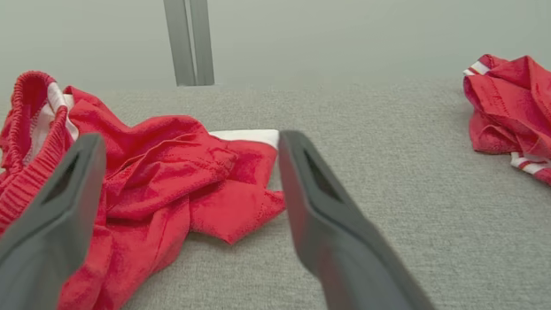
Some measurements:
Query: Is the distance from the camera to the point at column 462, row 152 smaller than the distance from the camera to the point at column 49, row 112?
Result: No
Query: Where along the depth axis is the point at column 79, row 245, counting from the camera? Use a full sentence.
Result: Measured from the camera, the point at column 79, row 245 is 8.1 centimeters away.
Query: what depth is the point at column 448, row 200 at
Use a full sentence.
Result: Looking through the camera, the point at column 448, row 200 is about 33.3 centimeters away.
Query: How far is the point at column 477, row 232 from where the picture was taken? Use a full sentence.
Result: The estimated depth of the point at column 477, row 232 from the camera is 31.1 centimeters.
